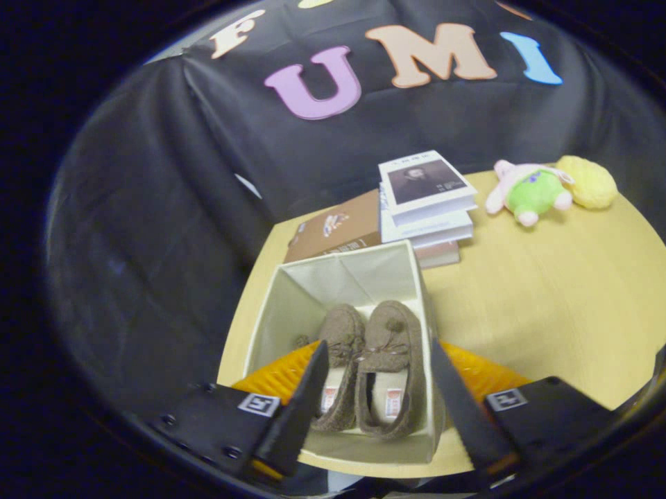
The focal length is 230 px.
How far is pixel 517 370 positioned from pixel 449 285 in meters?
0.212

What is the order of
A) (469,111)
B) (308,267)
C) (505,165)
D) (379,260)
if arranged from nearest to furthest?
(379,260) → (308,267) → (505,165) → (469,111)

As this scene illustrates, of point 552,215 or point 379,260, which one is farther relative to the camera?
point 552,215

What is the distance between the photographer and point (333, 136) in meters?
0.739

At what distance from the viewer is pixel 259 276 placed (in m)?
0.666

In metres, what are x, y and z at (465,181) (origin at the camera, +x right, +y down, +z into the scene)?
(0.255, -0.160, 0.377)

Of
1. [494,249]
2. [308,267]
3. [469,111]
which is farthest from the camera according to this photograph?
[469,111]

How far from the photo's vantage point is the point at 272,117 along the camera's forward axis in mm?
712

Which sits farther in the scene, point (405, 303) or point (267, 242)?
point (267, 242)

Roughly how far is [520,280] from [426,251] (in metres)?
0.188

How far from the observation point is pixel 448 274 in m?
0.378

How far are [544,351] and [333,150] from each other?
89.7 cm

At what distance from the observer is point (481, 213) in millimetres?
441

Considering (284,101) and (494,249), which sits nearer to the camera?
(494,249)

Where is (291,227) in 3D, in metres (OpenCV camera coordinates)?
(-0.146, -0.087, 0.785)

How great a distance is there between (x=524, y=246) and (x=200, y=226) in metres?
0.853

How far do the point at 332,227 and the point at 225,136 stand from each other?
0.688 metres

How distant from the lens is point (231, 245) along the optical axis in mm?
726

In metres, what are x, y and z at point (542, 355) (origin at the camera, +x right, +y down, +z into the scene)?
(0.289, 0.179, 0.183)

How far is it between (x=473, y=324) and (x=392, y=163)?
1.663 feet

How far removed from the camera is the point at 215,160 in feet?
2.387

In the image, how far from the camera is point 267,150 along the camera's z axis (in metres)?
0.826

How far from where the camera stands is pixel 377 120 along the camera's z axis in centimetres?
65.0
